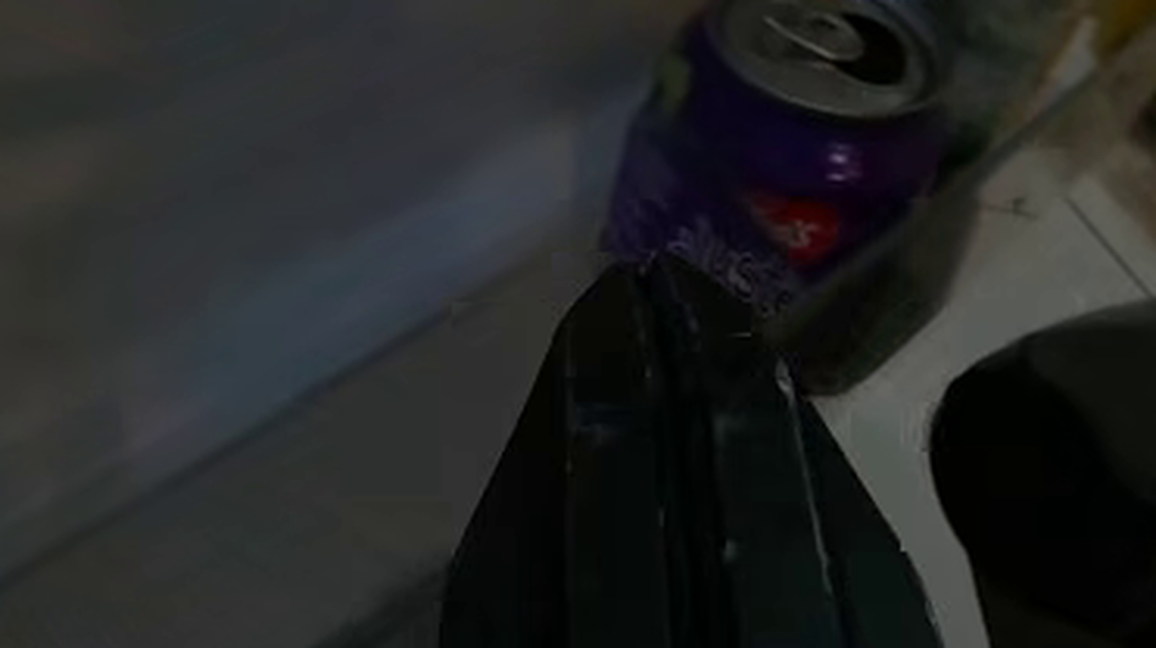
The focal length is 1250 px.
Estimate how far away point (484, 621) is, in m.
0.074
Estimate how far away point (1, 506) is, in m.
0.296
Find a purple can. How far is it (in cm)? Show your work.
Position in the image: (789, 129)
Edges: (660, 75), (919, 197)
Apparent span = √((919 − 660)² + (197 − 75)²) = 286 px
Real span ≈ 5.9 cm
Depth = focal length × real span ÷ apparent span = 1250 × 5.9 ÷ 286 = 25.8 cm
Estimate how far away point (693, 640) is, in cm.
7.1
